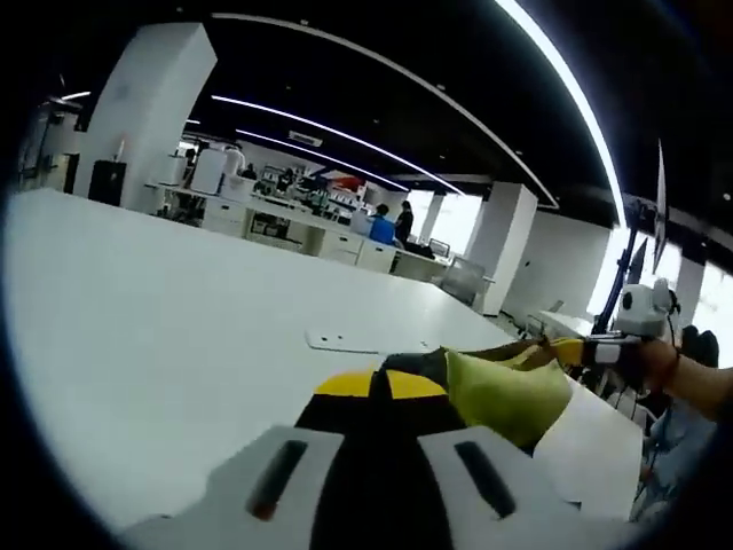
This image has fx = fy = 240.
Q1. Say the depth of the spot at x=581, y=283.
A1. 134.4 in

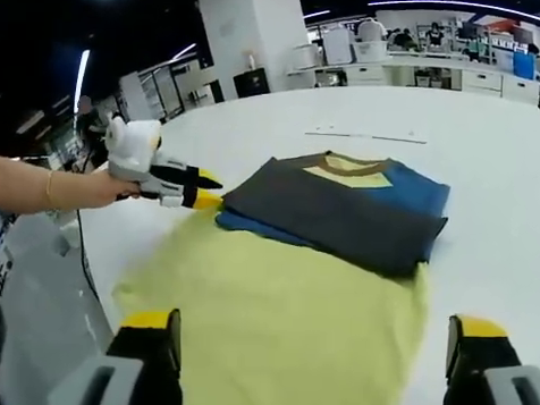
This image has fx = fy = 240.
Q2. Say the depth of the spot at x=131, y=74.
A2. 175.8 in

